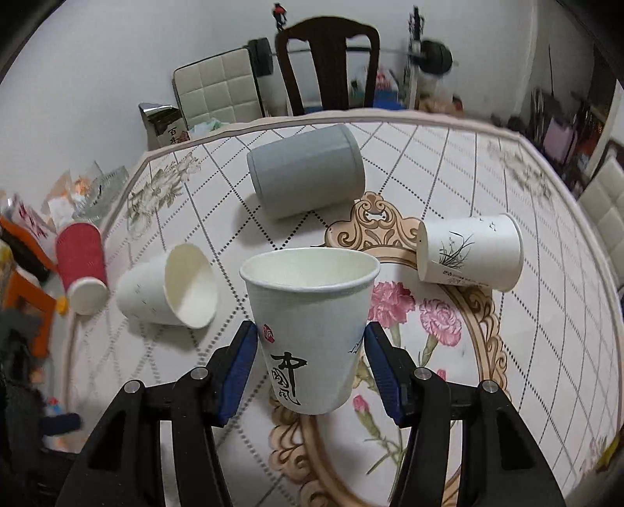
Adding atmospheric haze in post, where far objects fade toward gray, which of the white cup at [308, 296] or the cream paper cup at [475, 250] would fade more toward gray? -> The cream paper cup.
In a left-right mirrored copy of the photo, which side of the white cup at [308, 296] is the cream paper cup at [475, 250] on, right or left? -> Left.
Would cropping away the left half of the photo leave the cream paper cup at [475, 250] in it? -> Yes.
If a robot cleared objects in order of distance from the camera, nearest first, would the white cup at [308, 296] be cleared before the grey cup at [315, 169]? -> Yes.
